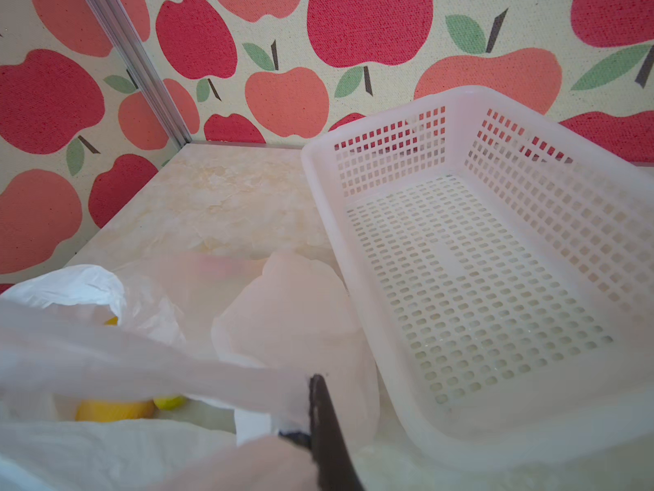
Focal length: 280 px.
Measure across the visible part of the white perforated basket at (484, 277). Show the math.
Actual span ≈ 37.2 cm
Edges: (464, 88), (593, 451)
Apparent span = √((593 − 464)² + (451 − 88)²) = 385 px
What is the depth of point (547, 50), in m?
0.355
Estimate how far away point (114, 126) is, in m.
0.603
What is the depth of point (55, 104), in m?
0.504
